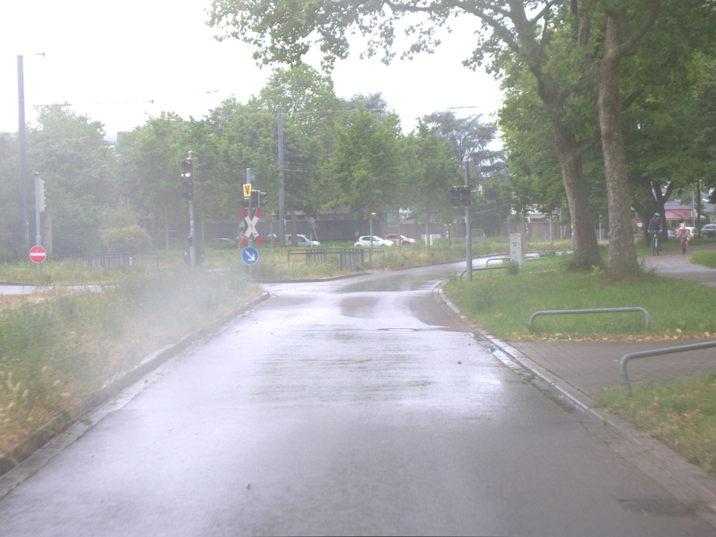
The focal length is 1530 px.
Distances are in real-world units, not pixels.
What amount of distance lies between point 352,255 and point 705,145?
1697cm

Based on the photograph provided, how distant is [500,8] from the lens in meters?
36.3

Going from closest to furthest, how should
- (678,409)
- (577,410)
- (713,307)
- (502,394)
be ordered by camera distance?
(678,409), (577,410), (502,394), (713,307)

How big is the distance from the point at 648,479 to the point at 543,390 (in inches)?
210

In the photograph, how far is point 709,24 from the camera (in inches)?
1404

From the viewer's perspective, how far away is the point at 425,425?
487 inches

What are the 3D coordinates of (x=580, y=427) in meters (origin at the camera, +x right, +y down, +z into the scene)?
(1.80, 1.28, 12.40)

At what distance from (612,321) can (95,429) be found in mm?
11730

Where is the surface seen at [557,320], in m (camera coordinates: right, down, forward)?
(2.99, 0.78, 22.98)

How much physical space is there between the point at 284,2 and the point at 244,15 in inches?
50.4

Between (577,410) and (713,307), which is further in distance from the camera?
(713,307)

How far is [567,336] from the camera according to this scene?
21.6m

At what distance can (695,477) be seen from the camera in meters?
9.69

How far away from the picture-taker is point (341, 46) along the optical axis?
3725cm

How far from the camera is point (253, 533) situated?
7919mm

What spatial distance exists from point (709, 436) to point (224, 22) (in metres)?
27.1

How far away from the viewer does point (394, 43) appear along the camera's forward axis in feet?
131

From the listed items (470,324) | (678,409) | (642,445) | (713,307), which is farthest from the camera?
(470,324)

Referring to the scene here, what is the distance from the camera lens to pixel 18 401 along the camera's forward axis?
10271mm

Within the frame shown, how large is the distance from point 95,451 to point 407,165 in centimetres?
5919

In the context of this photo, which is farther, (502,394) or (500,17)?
(500,17)

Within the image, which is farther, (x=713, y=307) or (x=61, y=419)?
(x=713, y=307)

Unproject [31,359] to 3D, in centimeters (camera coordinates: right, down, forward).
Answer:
(-272, 75, 1277)
